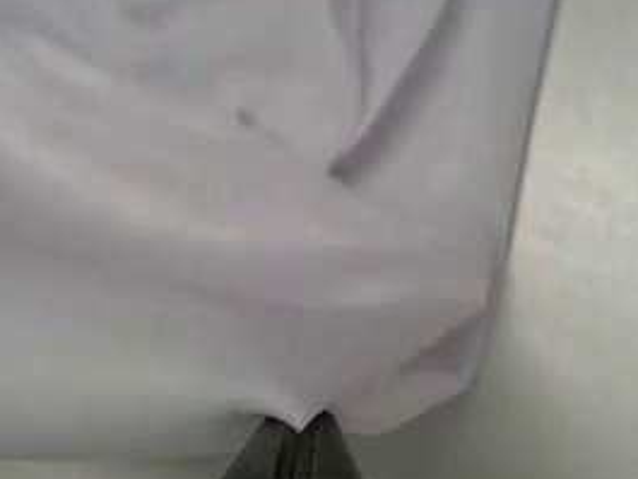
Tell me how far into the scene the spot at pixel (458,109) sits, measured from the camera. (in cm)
29.1 cm
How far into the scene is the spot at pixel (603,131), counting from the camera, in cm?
29.1 cm
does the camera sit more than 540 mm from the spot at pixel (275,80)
No
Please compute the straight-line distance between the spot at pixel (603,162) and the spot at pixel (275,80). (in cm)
10.4 cm
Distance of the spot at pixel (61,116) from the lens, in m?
0.293 m
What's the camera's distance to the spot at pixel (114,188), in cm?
28.0 cm
